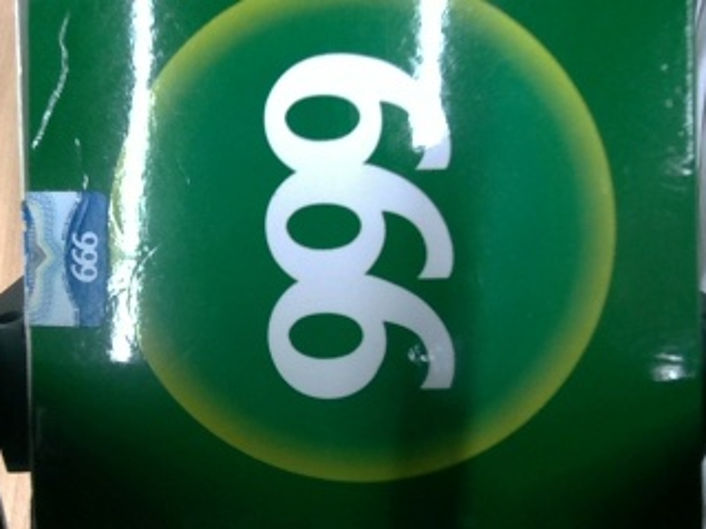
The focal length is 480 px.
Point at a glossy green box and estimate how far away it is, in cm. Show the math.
Location: (360, 219)
Endpoints: (29, 263), (693, 263)
Size in pixels = 693 − 29 = 664 px
Actual size ≈ 8.3 cm
Distance = focal length × actual size / size in pixels = 480 × 8.3 / 664 = 6.0 cm
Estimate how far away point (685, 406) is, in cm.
6.1
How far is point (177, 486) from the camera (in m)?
0.06
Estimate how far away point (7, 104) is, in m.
0.13
